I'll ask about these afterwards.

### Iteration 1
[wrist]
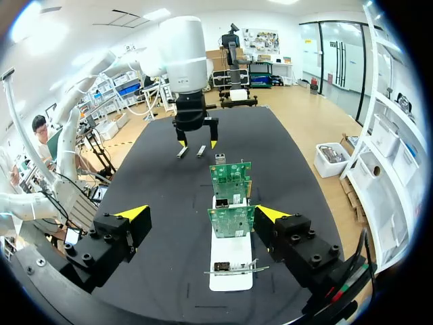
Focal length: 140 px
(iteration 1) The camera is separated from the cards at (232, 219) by 0.18 metres.

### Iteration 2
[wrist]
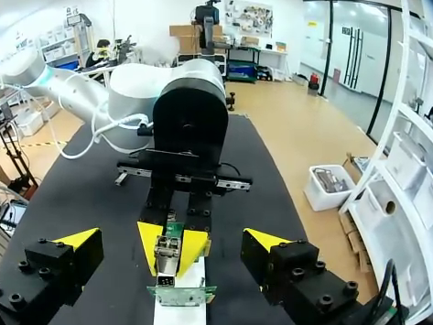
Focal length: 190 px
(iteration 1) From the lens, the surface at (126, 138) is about 2.40 metres away.
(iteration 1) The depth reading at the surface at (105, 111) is 3.20 metres.

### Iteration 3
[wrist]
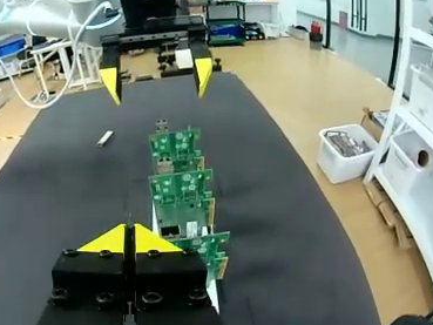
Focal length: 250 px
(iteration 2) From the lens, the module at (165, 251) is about 0.09 metres away.
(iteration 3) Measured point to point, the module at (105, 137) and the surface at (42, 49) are 2.08 metres apart.
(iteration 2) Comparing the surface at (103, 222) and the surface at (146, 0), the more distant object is the surface at (146, 0).
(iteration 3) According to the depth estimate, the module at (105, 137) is 0.53 metres from the camera.
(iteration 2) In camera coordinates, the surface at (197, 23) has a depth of 1.77 metres.
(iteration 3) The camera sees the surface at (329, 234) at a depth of 0.34 metres.
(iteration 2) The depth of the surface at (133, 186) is 0.43 metres.
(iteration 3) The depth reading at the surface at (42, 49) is 1.75 metres.
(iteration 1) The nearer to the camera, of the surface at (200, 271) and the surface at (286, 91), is the surface at (200, 271).
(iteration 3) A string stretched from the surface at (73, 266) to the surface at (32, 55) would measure 3.13 metres.
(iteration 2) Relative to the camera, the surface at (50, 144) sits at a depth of 1.73 metres.
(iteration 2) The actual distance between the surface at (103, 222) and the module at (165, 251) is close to 0.33 metres.
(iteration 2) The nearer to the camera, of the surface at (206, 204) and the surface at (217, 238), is the surface at (206, 204).
